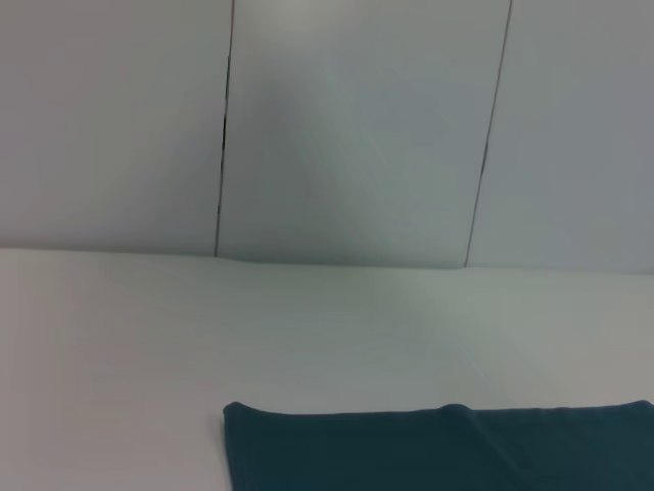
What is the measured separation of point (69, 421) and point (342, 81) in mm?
604

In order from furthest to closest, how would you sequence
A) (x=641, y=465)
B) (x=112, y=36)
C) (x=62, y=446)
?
(x=112, y=36), (x=641, y=465), (x=62, y=446)

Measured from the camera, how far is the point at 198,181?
34.19 inches

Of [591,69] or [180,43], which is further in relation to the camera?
[591,69]

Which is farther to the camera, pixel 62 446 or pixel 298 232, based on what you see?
pixel 298 232

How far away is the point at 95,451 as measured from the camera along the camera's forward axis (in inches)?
16.23

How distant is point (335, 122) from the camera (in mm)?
894

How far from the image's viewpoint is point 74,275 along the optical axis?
0.750 meters

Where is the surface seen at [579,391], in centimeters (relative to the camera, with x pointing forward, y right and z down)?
(59.5, 24.6, 13.4)

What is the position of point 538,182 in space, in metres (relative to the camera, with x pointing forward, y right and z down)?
(1.008, 0.350, -0.108)

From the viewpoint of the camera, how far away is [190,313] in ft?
2.209

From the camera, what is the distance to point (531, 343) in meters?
0.711

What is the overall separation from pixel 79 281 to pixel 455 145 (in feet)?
1.868

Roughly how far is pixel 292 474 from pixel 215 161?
55.0 centimetres

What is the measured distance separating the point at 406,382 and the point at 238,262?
38.9 centimetres

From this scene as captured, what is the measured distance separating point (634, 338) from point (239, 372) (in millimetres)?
503

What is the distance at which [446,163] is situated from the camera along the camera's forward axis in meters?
0.956

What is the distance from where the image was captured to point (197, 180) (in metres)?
0.868

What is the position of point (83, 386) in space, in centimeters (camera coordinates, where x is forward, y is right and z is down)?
(49.6, -18.7, 10.8)

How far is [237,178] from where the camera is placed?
2.889ft

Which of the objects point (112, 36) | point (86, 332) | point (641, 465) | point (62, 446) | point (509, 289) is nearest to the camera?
point (62, 446)

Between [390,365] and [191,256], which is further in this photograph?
[191,256]

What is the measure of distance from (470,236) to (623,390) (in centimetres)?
42.4
